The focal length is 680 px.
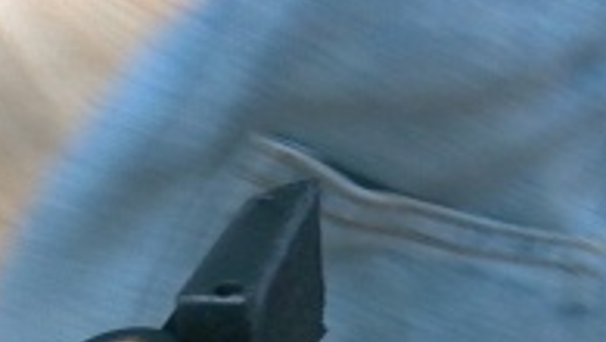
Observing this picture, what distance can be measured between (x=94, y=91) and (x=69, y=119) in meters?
0.02

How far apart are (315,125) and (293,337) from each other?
0.06 metres

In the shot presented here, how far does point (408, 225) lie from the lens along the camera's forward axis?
0.15m

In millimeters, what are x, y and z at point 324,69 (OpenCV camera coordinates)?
(4, -19, 127)

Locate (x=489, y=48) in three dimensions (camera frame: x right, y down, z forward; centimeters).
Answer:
(3.7, -2.4, 13.0)

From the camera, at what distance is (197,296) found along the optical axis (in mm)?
74

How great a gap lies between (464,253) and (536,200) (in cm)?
2.1

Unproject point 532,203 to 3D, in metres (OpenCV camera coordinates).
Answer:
(0.052, 0.007, 0.148)

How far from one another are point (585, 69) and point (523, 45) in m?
0.01

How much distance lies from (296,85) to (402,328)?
0.217 feet

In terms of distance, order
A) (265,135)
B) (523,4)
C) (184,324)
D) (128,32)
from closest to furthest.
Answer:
(184,324)
(523,4)
(265,135)
(128,32)

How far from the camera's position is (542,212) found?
0.491 feet

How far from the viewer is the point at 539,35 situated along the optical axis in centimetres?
12.4

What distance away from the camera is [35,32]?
320 millimetres

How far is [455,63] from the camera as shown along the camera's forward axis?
13.0 centimetres

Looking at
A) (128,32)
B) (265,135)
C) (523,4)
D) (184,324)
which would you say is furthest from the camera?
(128,32)

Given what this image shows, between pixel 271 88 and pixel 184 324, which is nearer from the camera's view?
pixel 184 324

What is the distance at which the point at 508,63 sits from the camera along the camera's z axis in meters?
0.13

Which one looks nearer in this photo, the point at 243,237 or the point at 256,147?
the point at 243,237

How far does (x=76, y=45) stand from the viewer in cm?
31.3

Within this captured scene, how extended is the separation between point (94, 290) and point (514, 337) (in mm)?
96

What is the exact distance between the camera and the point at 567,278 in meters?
0.15

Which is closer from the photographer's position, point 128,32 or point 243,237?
point 243,237
